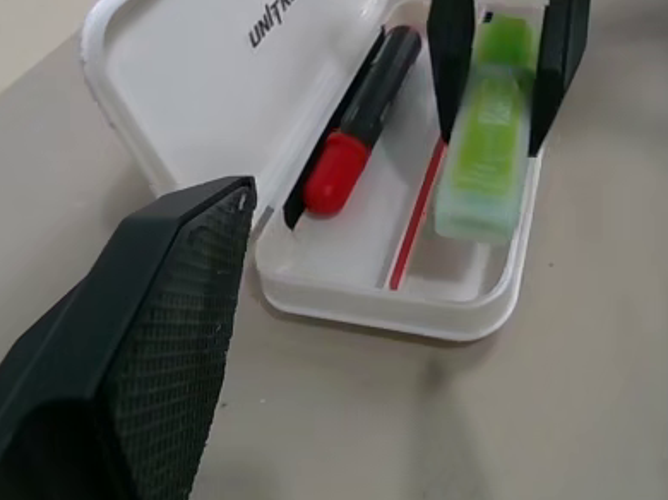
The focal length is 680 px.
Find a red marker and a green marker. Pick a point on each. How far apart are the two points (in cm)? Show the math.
Red marker: pixel (358, 129), depth: about 27.3 cm
Green marker: pixel (487, 132), depth: about 22.3 cm
Offset across the image: about 4.7 cm
Depth offset = 27.3 - 22.3 = 5.0 cm
Straight-line distance = sqrt(offset across the image^2 + depth offset^2) = sqrt(4.7^2 + 5.0^2) = 6.9 cm
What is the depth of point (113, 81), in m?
0.191
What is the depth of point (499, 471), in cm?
19.0
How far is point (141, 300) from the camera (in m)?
0.065
